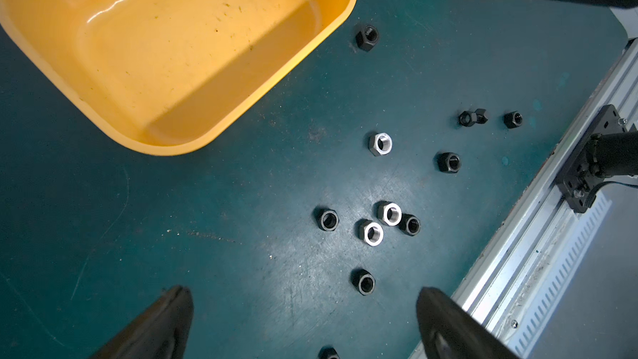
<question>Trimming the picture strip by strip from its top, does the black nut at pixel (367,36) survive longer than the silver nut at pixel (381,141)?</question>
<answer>no</answer>
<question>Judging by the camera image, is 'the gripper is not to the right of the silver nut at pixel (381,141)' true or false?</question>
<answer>true</answer>
